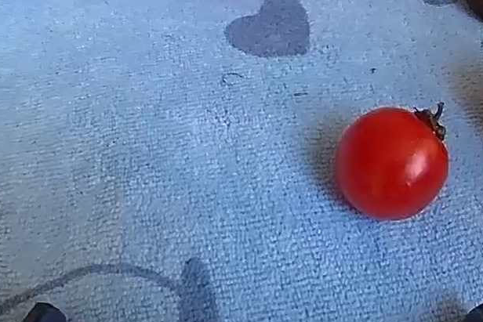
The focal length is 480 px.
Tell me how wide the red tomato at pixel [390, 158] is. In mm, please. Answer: 29 millimeters
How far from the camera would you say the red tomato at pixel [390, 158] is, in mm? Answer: 113 millimeters
